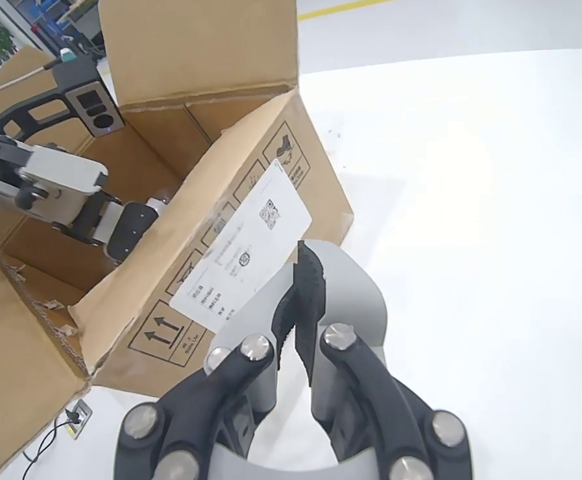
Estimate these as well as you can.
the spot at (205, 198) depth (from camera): 21.9 centimeters
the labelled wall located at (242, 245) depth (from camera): 23.1 centimeters
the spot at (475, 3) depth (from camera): 153.3 centimeters
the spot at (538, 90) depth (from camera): 33.0 centimeters
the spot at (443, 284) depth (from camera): 26.2 centimeters
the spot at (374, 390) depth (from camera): 6.9 centimeters
